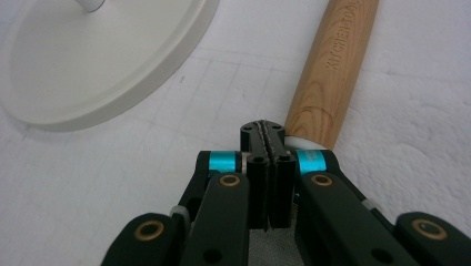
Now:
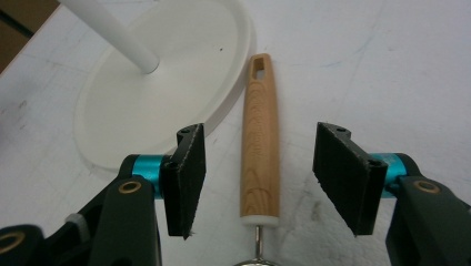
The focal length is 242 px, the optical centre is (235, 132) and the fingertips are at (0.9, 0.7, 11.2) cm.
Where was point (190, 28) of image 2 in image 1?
out of view
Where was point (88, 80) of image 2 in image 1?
[11, 28]
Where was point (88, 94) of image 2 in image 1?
[13, 44]
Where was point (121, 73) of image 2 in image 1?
[57, 15]
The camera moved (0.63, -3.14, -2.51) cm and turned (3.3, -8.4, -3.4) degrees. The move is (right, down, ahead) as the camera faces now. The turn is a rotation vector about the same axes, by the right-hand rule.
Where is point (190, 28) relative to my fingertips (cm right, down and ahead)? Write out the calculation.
Match in image 1: out of view, so can't triangulate
Depth by eye ~ 23.3 cm
Right of the camera = (x - centre x) * depth / focal length = (190 - 235) * 23.3 / 242 = -4.3 cm
Down from the camera = (y - centre y) * depth / focal length = (28 - 132) * 23.3 / 242 = -10.0 cm
From the fingertips = (right, down, depth) - fingertips = (-4.3, -10.0, 23.3) - (0.9, 0.7, 11.2) = (-5.2, -10.7, 12.1) cm
Is that point where the fingertips would close? no
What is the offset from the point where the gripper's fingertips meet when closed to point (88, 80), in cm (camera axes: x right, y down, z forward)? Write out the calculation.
Match in image 1: (11, 28)
Lens distortion: small
Without the rotation = (11, 28) rotated by (-3.3, 8.4, 3.4) degrees = (78, 44)
Disparity in y = 44 - 80 = -36 px
Pixels from centre = 44 - 132 = -88 px
Depth = (focal length * move down - pixels from centre * move ahead) / disparity = (242 * (-3.14) - (-88) * (-2.51)) / (-36) = (-759.88 - 220.88) / (-36) = -980.76 / (-36) = 27.2 cm
Right of the camera ~ -16.7 cm
Down from the camera ~ -6.0 cm
From the fingertips = (right, down, depth) - fingertips = (-16.7, -6.0, 27.2) - (0.9, 0.7, 11.2) = (-17.6, -6.7, 16.0) cm
Is that point where the fingertips would close? no
